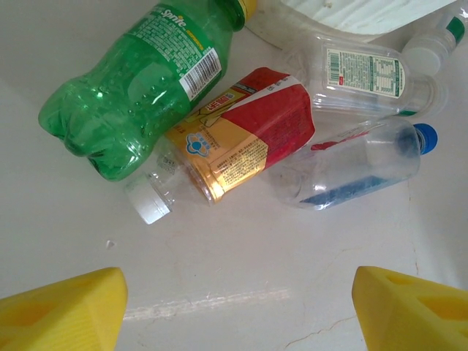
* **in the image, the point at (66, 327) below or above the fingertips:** below
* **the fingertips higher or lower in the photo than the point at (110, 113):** lower
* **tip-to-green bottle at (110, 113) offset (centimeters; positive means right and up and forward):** [-7, 4, 8]
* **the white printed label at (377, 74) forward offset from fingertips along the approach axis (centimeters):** 16
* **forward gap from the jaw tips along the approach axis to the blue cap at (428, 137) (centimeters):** 18
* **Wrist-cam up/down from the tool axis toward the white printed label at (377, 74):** up
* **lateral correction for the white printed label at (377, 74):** right
